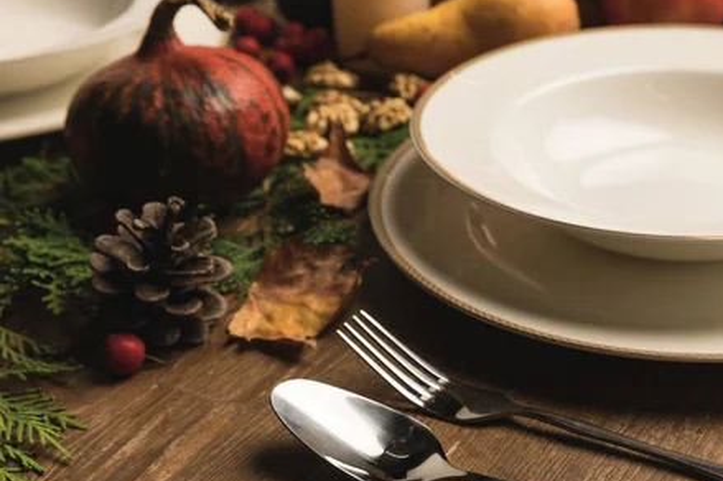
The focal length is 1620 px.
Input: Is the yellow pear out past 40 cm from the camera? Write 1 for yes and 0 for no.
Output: 1
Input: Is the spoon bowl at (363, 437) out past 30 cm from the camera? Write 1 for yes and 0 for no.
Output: 1
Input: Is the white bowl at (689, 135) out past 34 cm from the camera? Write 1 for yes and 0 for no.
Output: 1
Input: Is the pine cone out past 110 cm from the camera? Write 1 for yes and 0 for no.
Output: 0
